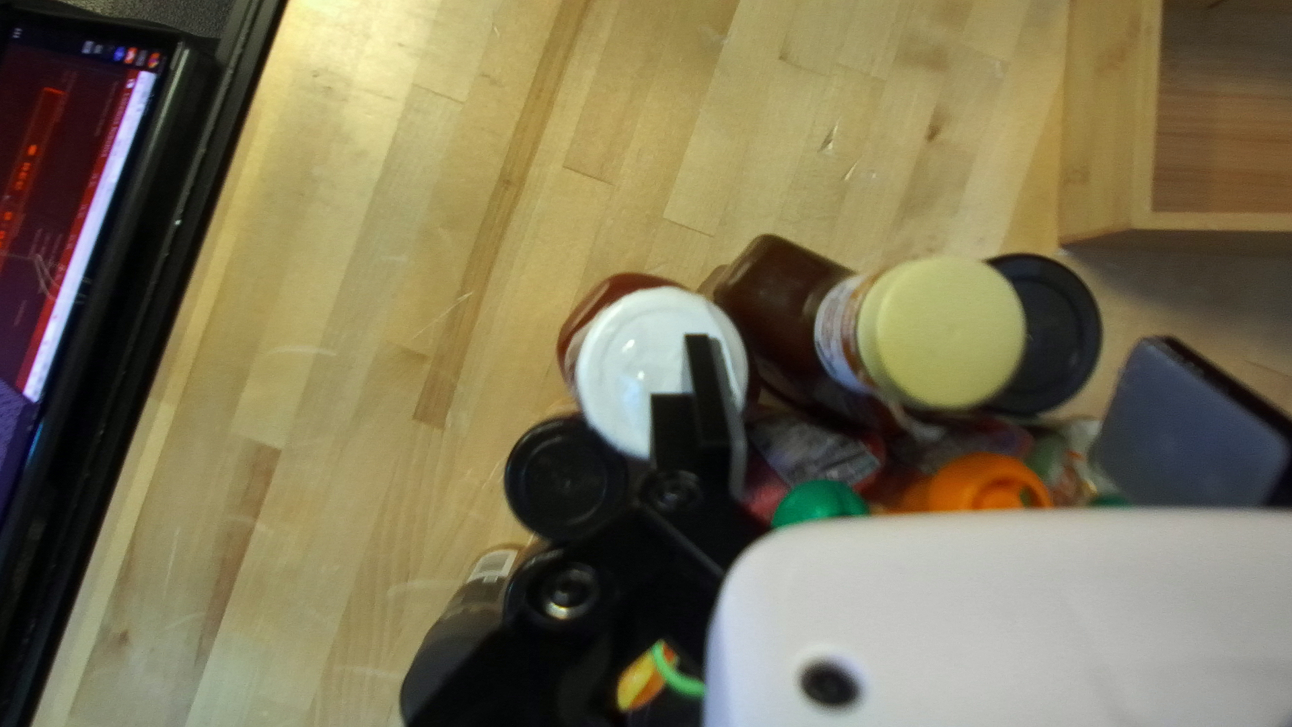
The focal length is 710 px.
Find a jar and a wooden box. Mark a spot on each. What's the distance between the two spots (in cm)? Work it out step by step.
Jar: pixel (621, 349), depth ≈ 21.1 cm
Wooden box: pixel (1177, 84), depth ≈ 35.6 cm
Offset across the image ≈ 30.8 cm
Depth offset = 35.6 − 21.1 = 14.5 cm
Distance = √(offset across the image² + depth offset²) = √(30.8² + 14.5²) = 34.0 cm
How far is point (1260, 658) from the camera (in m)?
0.07
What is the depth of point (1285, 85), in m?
0.36
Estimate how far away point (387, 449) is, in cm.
35.7
